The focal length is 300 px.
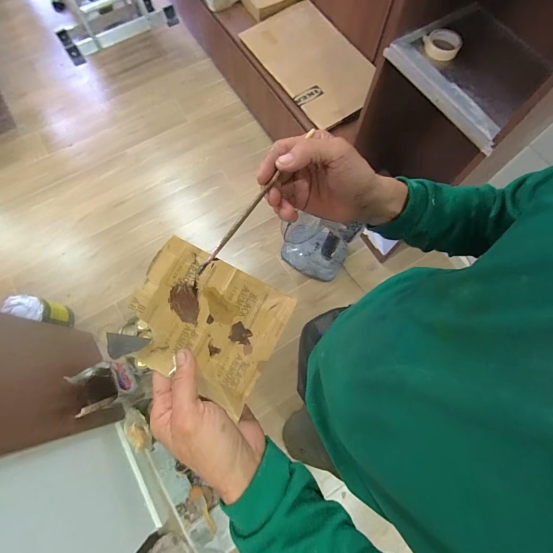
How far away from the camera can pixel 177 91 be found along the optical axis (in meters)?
1.829

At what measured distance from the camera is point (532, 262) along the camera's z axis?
22.8 cm

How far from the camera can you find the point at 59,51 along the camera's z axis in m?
1.952

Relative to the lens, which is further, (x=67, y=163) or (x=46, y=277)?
(x=67, y=163)

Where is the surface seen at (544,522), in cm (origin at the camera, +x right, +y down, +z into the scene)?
(14.6, 13.5, 16.5)

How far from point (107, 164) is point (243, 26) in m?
1.004

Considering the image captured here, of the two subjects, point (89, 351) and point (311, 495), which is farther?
point (89, 351)

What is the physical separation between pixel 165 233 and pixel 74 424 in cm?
87.7

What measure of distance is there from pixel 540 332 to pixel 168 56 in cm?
239.7

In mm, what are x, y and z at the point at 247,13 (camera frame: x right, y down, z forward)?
(-139, -1274, 1466)

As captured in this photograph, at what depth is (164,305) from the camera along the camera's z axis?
0.283 metres

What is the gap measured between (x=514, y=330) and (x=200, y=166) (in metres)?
1.731

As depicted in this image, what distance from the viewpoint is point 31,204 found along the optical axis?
5.171ft

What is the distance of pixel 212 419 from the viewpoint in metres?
0.236

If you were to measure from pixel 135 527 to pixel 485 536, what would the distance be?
1.310 metres

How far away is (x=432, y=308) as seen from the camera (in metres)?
0.325

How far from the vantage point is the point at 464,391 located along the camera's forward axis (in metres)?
0.238

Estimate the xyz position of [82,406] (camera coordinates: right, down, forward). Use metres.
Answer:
(-0.665, 0.447, 1.038)

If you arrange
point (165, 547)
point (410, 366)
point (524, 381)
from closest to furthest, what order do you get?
1. point (524, 381)
2. point (410, 366)
3. point (165, 547)

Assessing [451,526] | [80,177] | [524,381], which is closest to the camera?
[524,381]

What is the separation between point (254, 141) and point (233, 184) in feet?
0.999

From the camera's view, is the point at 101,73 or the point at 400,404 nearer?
the point at 400,404

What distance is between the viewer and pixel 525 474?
180mm
